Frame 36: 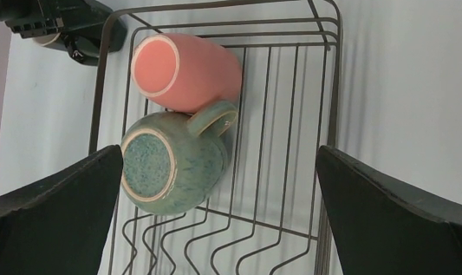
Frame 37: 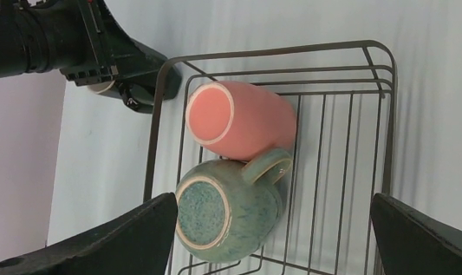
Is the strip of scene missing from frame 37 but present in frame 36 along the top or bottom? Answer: bottom
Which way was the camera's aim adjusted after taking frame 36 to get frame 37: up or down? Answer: up
